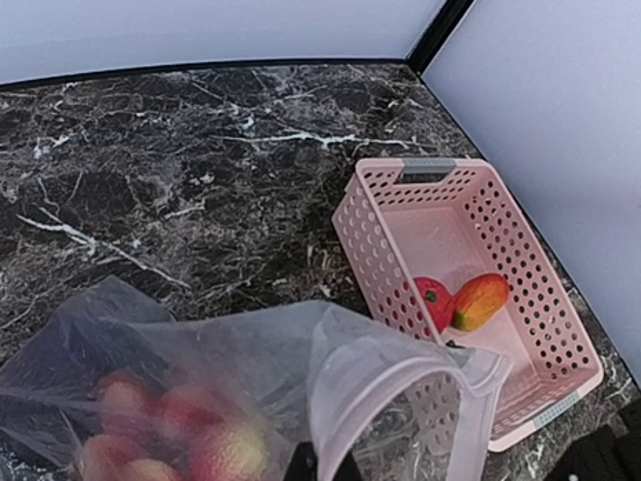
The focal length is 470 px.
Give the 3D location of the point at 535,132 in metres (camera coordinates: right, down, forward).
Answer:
(0.352, -0.171, 0.705)

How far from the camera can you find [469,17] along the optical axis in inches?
29.17

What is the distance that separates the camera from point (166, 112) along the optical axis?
1.635 feet

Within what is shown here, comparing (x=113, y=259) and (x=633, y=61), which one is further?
(x=633, y=61)

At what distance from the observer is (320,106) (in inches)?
24.24

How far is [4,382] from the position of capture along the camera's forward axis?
30.2cm

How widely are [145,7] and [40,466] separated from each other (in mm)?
485

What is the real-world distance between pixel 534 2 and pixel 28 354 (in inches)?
31.90

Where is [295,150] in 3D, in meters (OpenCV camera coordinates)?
(-0.029, -0.105, 0.547)

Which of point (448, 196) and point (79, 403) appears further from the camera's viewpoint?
point (448, 196)

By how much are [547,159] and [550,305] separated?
12.30 inches

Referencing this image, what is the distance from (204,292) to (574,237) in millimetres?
590

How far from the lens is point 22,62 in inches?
17.18

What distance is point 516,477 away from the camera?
422 mm

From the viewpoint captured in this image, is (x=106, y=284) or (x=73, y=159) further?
(x=73, y=159)

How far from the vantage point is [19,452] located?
0.310 m

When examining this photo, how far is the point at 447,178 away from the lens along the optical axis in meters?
0.541
